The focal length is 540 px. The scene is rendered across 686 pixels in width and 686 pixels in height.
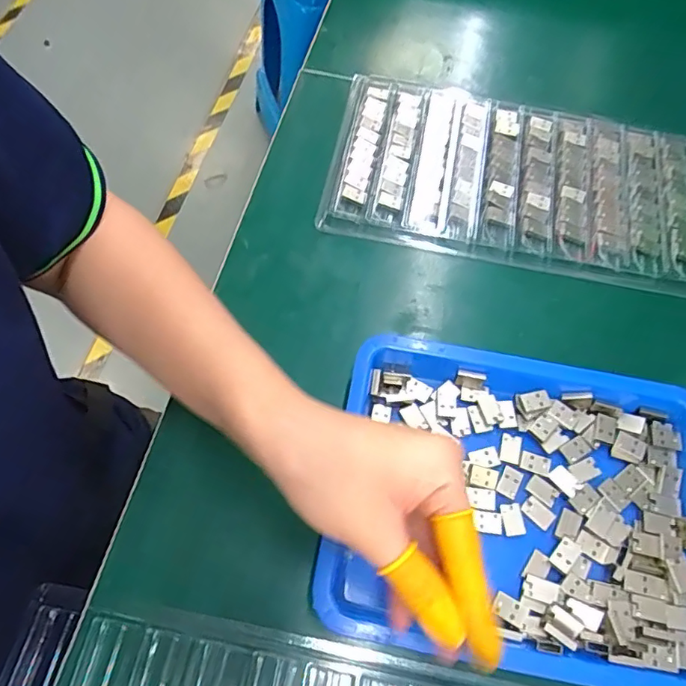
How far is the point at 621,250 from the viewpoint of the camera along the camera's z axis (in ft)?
1.32

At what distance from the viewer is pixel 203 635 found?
0.28m

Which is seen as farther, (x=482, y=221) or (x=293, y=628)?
(x=482, y=221)

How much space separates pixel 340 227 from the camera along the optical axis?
41.3cm

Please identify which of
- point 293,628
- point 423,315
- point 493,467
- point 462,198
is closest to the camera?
point 293,628

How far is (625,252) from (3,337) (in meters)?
0.40

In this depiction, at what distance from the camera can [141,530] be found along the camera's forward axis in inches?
12.00

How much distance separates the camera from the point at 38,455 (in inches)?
10.66

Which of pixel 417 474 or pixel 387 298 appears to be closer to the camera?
pixel 417 474

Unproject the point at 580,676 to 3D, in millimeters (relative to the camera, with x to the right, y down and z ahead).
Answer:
(117, 165, 260)

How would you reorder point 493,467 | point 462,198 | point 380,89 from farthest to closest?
point 380,89 > point 462,198 > point 493,467

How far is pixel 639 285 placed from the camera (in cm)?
39.9

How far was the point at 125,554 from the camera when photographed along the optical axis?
0.969ft

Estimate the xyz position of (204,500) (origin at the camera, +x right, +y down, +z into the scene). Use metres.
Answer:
(-0.083, 0.095, 0.321)

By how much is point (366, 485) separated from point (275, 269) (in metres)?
0.22

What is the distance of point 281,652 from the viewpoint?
275 millimetres

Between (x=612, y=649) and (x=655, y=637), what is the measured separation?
27 mm

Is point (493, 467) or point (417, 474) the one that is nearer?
point (417, 474)

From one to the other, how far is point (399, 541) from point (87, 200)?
249 mm

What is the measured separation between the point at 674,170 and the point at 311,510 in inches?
16.05

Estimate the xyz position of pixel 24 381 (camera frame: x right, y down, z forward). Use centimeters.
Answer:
(-15.6, 1.9, 26.2)

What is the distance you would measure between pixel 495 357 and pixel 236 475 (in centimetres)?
17.8

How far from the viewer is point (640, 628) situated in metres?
0.28
